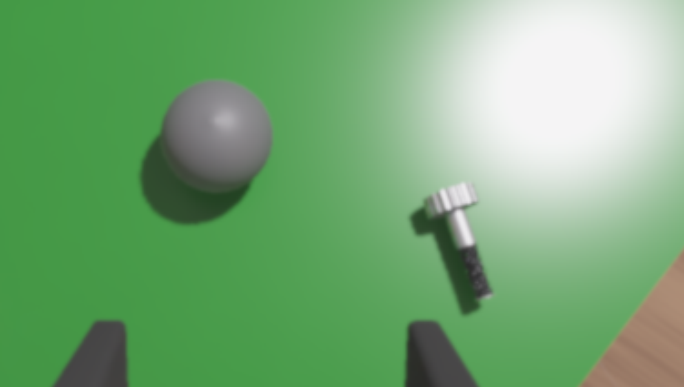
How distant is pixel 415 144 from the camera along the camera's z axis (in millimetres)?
342

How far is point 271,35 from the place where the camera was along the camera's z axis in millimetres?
348

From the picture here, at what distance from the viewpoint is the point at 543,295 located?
0.333 metres

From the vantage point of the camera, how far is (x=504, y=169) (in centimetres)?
34.2

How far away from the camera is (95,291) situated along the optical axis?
0.325m

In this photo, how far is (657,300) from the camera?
0.338 meters

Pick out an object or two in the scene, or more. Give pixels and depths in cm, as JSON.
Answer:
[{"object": "bolt", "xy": [461, 231], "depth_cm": 32.3}, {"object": "ball", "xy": [217, 135], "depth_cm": 29.8}]
